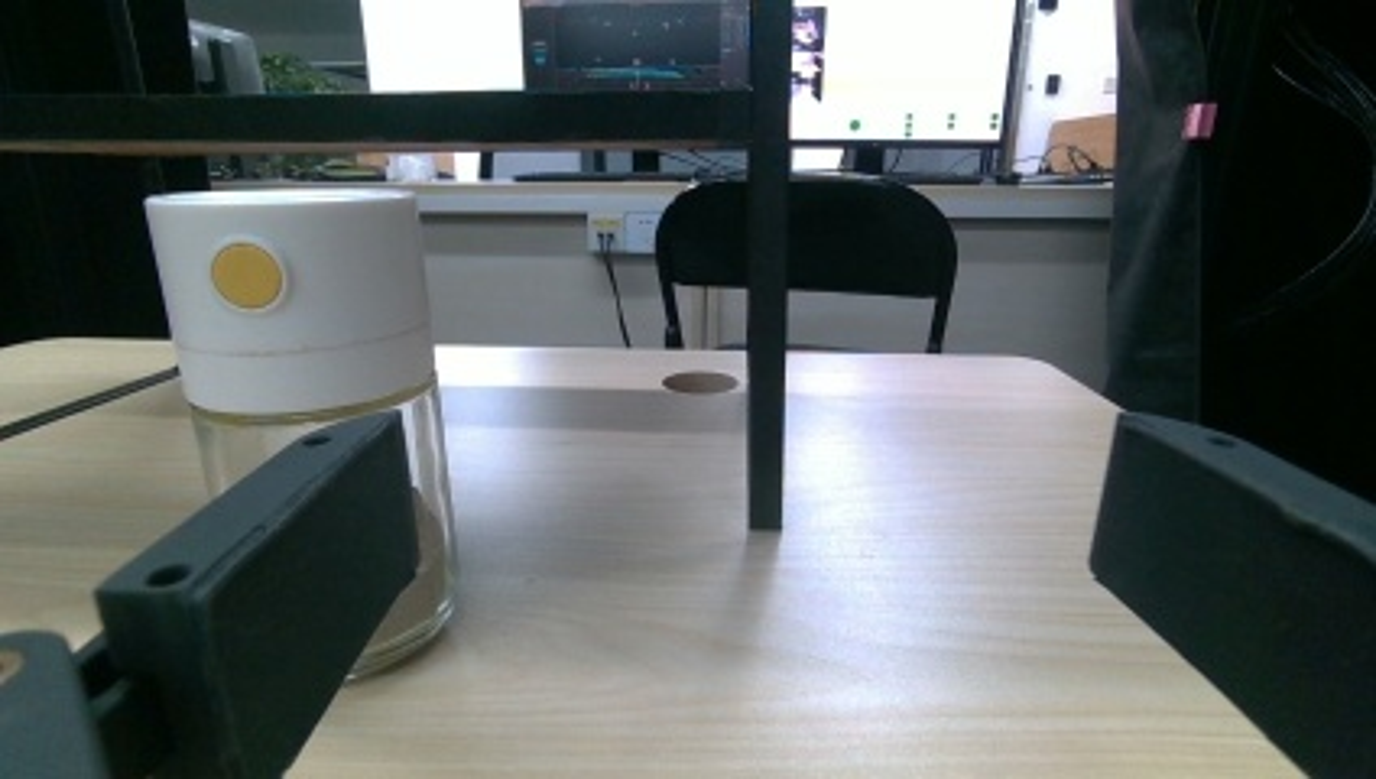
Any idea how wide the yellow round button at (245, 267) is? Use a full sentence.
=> The yellow round button at (245, 267) is roughly 17 mm across.
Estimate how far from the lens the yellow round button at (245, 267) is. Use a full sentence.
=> The camera's distance to the yellow round button at (245, 267) comes out to 164 mm.
